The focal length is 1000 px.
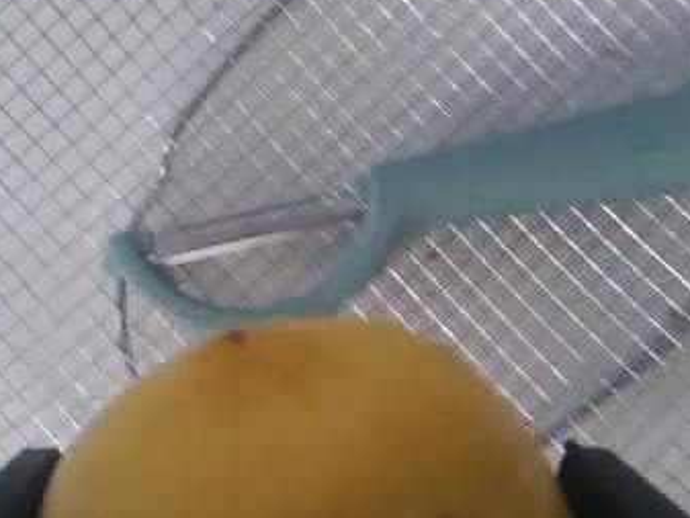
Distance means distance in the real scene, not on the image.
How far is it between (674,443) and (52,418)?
0.159 meters

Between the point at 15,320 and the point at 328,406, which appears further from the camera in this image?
the point at 15,320

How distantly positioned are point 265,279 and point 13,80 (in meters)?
0.079

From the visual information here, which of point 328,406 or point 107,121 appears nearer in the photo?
point 328,406

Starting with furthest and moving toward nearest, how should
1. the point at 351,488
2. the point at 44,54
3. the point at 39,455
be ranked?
the point at 44,54, the point at 39,455, the point at 351,488

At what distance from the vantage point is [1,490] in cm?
10.1

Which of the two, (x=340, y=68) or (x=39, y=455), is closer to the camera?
(x=39, y=455)

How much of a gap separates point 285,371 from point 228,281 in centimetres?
15.9

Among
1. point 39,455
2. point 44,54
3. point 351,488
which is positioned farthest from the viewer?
point 44,54

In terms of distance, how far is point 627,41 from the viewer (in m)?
0.262

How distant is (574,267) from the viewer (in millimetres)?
257

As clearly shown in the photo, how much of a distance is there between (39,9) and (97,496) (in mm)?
174

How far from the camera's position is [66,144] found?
252 mm

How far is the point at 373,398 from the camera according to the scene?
96 millimetres

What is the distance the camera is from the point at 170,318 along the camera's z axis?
256 millimetres

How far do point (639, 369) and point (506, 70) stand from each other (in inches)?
3.24

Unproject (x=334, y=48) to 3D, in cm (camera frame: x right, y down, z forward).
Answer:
(-0.3, -5.5, 26.1)

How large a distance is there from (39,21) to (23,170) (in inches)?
1.48

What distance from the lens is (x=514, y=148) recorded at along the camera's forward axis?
0.251 m

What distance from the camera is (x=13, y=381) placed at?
264 mm

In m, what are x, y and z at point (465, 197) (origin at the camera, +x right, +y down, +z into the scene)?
(0.030, -0.016, 0.256)

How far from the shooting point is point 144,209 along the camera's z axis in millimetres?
256

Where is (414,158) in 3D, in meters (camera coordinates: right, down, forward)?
(0.018, -0.025, 0.255)
